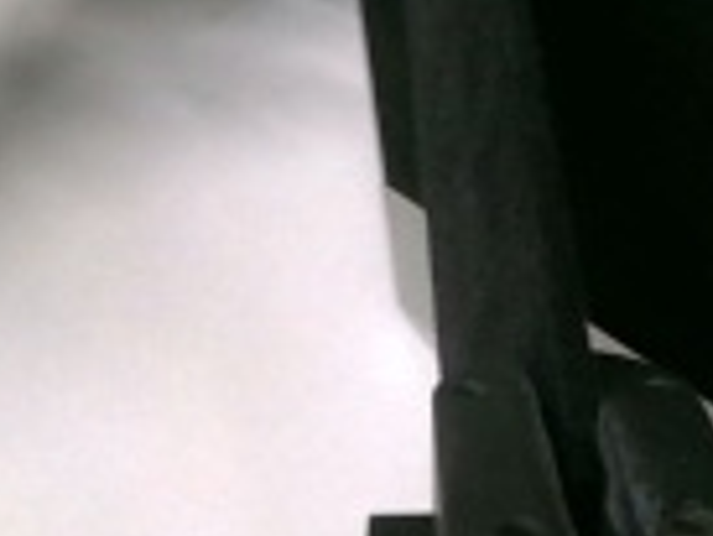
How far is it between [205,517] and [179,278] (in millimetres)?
69

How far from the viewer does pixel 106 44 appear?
37.1 cm

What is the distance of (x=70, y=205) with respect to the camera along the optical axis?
34.6 cm

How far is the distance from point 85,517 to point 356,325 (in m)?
0.09

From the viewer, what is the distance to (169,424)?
0.28 metres

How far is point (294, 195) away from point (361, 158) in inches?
0.83

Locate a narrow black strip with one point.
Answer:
[486,85]

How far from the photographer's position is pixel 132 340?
0.30 metres

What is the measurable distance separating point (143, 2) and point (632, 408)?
0.31 m

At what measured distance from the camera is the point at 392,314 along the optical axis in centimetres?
25.2

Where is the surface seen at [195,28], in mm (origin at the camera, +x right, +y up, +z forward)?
(-46, 70, 346)

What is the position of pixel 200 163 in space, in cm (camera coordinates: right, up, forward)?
(-4.1, 2.8, 31.7)

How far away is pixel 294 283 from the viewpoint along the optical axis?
0.903 ft

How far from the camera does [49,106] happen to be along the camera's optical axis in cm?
37.5

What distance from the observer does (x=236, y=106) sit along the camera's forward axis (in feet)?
1.04
